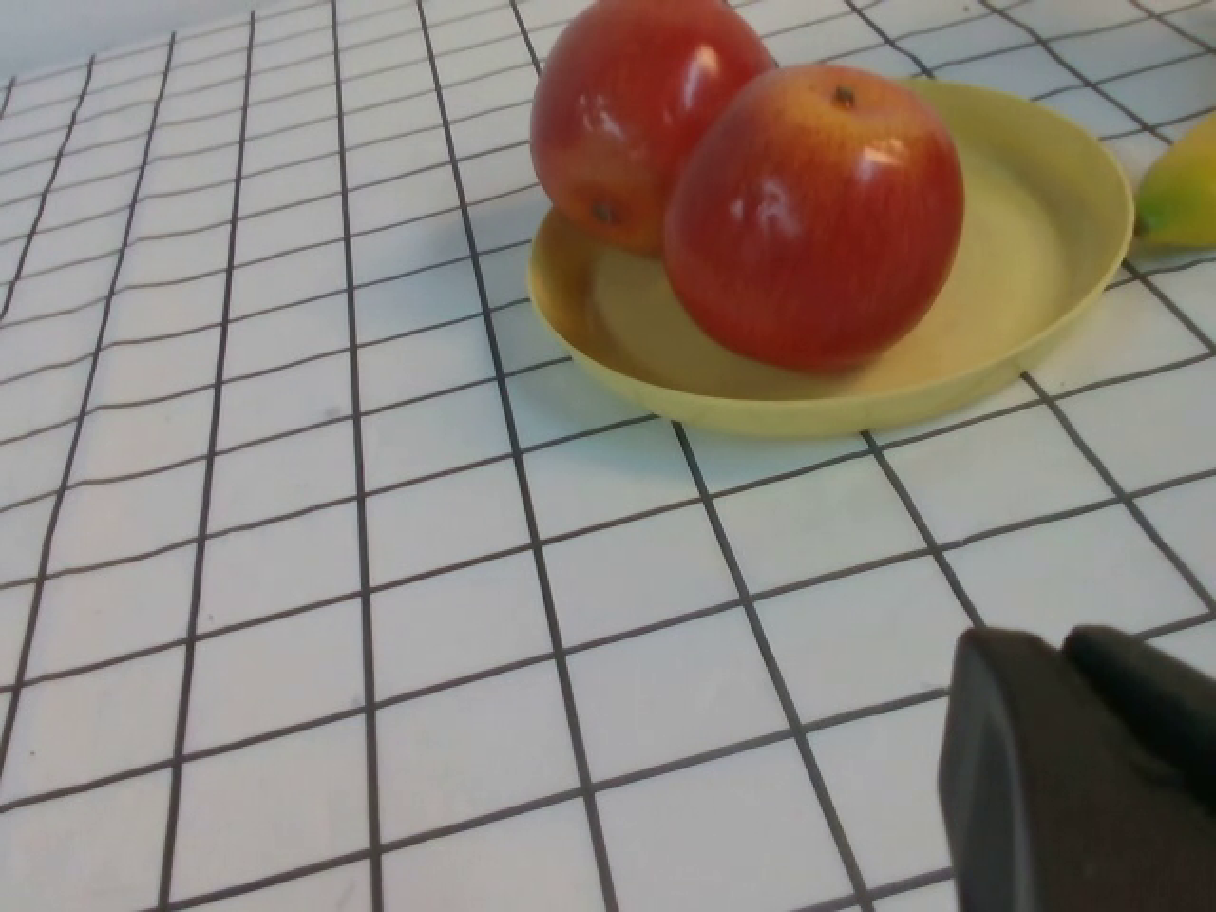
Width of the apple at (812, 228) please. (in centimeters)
7.5 cm
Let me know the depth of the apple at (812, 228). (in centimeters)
28.8 cm
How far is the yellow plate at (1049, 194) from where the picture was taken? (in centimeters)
36.7 cm
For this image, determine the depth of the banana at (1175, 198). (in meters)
0.342 m
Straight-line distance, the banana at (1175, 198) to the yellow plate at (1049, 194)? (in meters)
0.038 m
